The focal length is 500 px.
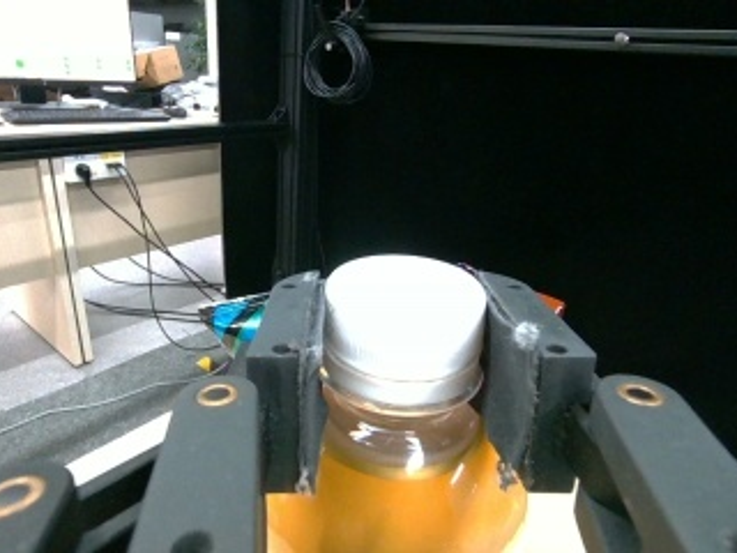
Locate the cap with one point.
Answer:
(401, 314)

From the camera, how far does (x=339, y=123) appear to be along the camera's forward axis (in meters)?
1.324

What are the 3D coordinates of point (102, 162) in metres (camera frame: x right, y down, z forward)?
(-0.760, -0.326, 1.396)

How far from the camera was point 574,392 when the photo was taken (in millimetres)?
74

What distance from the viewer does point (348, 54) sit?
3.832ft

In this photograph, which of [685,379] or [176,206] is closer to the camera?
[685,379]

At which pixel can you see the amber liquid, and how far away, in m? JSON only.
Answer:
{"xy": [392, 508], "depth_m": 0.078}

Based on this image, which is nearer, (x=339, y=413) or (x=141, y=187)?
(x=339, y=413)

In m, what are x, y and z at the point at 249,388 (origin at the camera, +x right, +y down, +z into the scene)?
(-0.016, 0.015, 0.068)

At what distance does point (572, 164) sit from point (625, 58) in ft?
0.689

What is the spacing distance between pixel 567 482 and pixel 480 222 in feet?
3.758

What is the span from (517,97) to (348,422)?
3.611 ft

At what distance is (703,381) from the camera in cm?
101.5

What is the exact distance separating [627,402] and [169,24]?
18.512 ft

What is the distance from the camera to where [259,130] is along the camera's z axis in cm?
125.5

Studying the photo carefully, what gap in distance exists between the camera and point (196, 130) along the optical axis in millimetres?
1140

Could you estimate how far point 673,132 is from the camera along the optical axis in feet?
3.016

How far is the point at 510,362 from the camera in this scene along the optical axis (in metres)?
0.081

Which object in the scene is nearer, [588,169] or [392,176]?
[588,169]
